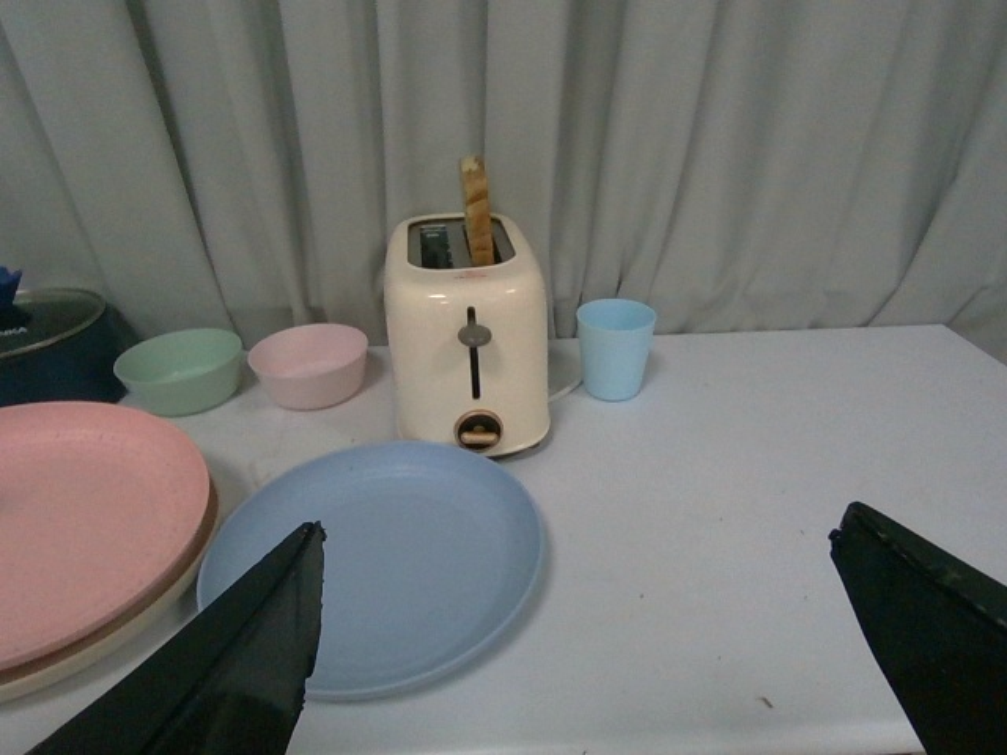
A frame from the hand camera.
### If this image were split down the middle into two tiles, which tile would hold the part of the pink plate @ (103, 480), left or right?
A. left B. right
A

### If this photo were mirrored left to right, would the part of the pink plate @ (103, 480) end up on the left half?
A. no B. yes
A

